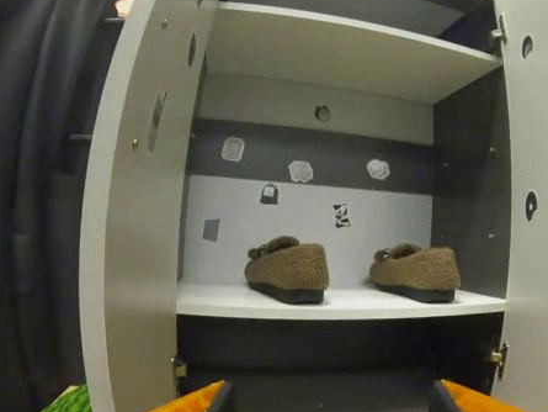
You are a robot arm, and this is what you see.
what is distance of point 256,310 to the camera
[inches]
17.6in.
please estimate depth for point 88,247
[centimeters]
18.8cm from the camera.
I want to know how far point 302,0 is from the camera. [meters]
0.669m.
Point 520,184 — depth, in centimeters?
Point 520,184 sits about 46.4cm away.
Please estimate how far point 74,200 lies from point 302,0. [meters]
Looks like 0.638m.
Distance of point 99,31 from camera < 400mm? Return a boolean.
false
